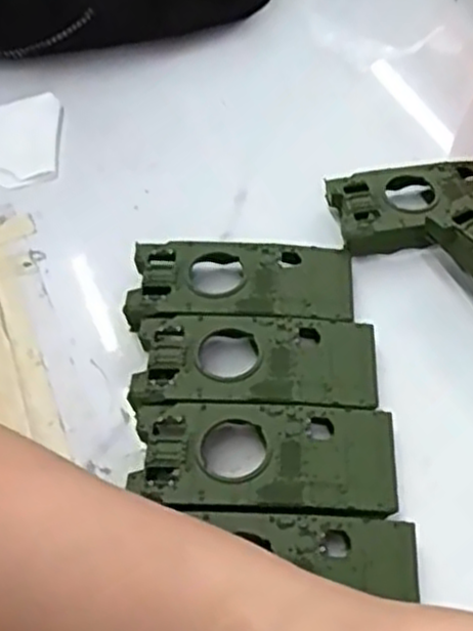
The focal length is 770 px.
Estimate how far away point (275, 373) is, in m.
0.331
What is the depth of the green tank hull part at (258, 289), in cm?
36.9
